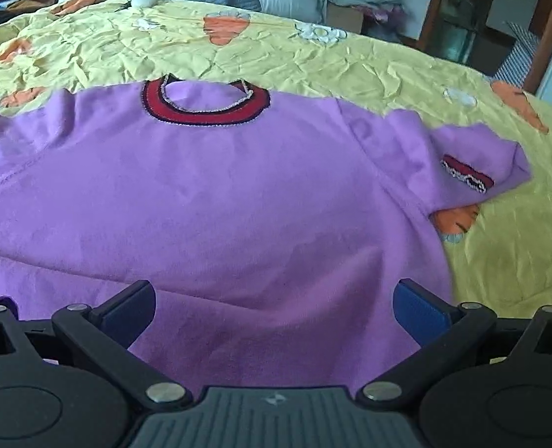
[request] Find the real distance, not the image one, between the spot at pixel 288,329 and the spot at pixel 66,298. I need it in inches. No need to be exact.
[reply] 6
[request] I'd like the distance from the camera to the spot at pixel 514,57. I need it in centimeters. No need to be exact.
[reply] 146
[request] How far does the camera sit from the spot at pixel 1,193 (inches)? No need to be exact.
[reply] 12
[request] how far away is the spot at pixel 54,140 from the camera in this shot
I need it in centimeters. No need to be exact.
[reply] 35
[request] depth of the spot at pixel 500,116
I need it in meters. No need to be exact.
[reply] 0.52
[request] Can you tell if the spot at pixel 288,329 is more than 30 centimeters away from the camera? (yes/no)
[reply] No
